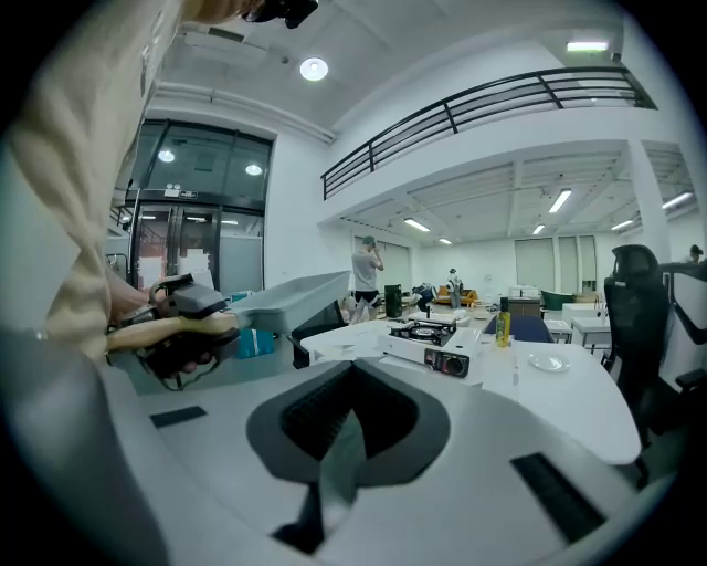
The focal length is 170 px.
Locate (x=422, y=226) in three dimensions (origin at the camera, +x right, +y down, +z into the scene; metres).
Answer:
(1.685, -1.349, 3.851)

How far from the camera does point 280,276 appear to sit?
324.8 centimetres

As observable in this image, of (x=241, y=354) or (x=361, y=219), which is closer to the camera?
(x=241, y=354)

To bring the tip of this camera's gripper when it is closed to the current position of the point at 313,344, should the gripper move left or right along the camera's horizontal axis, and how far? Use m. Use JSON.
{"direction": "left", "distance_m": 0.181}

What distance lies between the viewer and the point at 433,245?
646.0cm

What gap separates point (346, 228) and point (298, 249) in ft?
4.991

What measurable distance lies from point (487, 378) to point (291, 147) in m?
4.830

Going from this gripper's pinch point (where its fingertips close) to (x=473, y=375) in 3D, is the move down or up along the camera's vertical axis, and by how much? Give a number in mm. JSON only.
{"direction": "down", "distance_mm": 223}

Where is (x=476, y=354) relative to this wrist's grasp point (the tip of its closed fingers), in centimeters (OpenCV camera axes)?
(43.0, 20.2, 36.8)

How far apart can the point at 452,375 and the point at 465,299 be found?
6.197 metres

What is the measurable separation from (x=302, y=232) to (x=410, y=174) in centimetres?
249.0

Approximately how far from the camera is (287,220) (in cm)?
329.7

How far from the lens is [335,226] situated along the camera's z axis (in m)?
4.138

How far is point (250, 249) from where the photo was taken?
3059mm

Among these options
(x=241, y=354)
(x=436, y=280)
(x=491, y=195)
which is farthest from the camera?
(x=436, y=280)

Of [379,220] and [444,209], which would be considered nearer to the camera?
[444,209]

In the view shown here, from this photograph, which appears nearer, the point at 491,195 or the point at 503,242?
the point at 491,195

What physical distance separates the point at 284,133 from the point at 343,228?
2.836m

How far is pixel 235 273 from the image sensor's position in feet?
9.443

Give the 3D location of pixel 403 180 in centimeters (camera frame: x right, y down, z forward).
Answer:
(69.9, -141.3, 210.7)

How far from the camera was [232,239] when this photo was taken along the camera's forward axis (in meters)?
2.819

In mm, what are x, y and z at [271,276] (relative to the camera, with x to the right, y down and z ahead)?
(-1655, -74, 3125)

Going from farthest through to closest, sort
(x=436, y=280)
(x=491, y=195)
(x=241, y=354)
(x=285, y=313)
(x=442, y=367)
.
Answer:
(x=436, y=280)
(x=491, y=195)
(x=241, y=354)
(x=442, y=367)
(x=285, y=313)

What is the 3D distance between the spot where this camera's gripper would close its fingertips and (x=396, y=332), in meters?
0.550

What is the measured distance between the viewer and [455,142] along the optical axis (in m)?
1.512

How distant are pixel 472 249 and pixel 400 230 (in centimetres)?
293.0

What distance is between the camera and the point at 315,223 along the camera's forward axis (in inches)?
147.24
